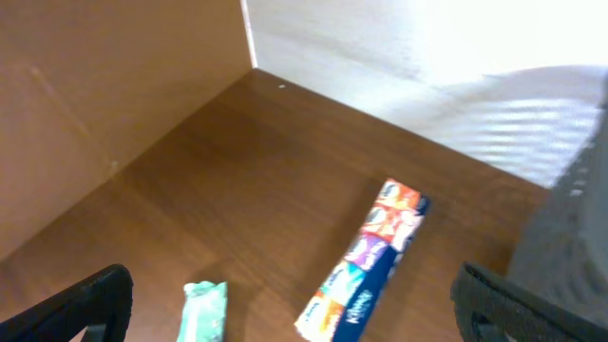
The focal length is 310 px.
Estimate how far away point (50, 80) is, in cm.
44.9
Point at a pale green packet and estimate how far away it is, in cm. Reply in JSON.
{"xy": [203, 316], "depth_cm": 40.5}
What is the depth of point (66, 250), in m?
0.51
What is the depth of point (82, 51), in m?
0.47
